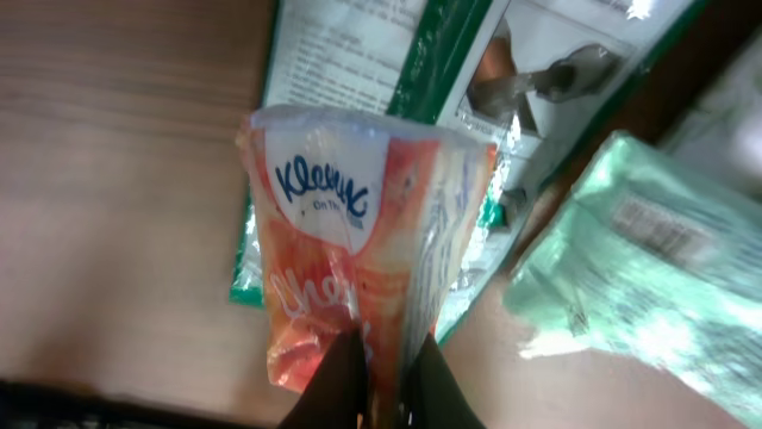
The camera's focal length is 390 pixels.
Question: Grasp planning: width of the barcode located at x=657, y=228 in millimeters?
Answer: 14mm.

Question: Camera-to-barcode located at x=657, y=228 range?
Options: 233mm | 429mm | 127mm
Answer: 127mm

